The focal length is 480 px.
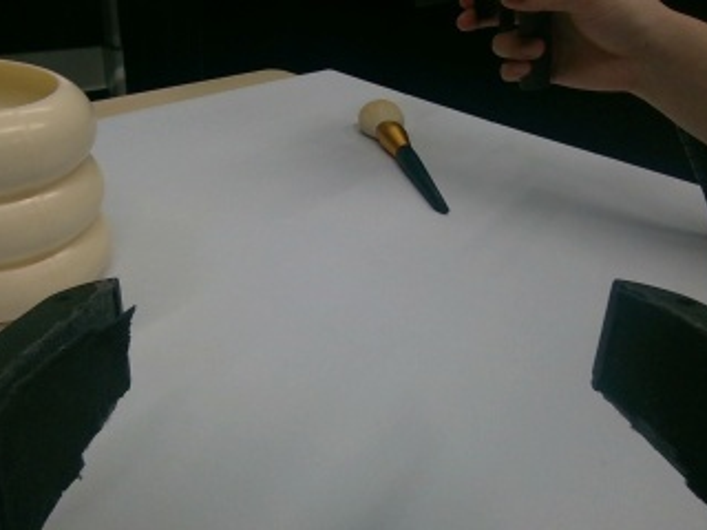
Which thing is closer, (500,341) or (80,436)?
(80,436)

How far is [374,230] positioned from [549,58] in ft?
0.663

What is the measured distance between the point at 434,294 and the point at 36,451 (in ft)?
0.827

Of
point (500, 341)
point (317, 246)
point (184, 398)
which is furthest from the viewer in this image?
point (317, 246)

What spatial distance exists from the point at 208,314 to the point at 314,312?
0.186 feet

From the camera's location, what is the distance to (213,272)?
0.273 metres

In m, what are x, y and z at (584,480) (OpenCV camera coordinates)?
(0.096, 0.091, 0.208)

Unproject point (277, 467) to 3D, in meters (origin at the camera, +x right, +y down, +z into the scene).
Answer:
(-0.030, 0.079, 0.184)

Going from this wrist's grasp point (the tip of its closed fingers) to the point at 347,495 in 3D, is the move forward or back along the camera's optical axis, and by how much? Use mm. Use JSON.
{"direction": "forward", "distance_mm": 67}

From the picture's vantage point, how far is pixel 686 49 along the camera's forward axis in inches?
13.71

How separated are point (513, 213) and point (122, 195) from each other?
1.007 ft

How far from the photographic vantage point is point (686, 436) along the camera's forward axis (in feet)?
0.244

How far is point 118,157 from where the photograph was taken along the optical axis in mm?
367

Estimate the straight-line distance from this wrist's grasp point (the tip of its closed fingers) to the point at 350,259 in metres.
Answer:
0.197

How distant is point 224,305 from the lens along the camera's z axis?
251 millimetres

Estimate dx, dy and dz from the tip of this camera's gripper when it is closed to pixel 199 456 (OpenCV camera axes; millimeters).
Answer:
(-61, 68, 68)

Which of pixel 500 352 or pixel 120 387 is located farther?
pixel 500 352

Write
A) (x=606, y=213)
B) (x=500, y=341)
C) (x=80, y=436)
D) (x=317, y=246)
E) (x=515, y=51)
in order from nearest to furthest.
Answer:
1. (x=80, y=436)
2. (x=500, y=341)
3. (x=317, y=246)
4. (x=515, y=51)
5. (x=606, y=213)

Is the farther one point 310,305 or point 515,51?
point 515,51

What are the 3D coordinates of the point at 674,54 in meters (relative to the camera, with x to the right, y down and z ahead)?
(0.224, -0.148, 0.351)

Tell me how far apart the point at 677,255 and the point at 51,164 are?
0.437m

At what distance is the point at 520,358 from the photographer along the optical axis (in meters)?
0.263

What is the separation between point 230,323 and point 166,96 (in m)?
0.423

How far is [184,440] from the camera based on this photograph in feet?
0.605

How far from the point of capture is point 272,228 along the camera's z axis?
32.2 cm

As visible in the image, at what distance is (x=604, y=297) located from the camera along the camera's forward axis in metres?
0.329

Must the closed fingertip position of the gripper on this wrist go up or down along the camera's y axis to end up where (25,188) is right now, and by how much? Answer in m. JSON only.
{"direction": "up", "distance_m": 0.038}
